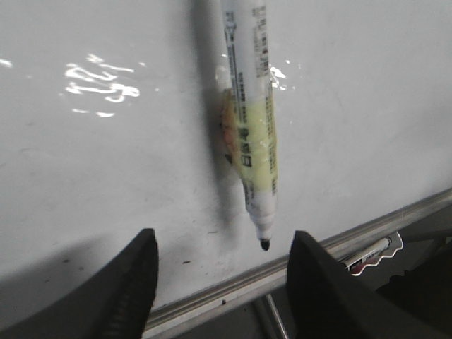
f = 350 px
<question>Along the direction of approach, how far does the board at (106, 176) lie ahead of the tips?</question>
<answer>0.025 m</answer>
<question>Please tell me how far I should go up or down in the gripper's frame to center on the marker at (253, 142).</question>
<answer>Up by 0.025 m</answer>
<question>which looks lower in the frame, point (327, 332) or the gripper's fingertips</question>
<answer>Point (327, 332)</answer>
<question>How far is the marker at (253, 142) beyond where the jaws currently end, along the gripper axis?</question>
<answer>0.043 m</answer>
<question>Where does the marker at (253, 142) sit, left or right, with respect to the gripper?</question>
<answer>Right</answer>
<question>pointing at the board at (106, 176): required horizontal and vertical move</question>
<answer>Left by 0.045 m / up by 0.017 m</answer>
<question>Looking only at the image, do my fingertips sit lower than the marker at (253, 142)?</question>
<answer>Yes</answer>
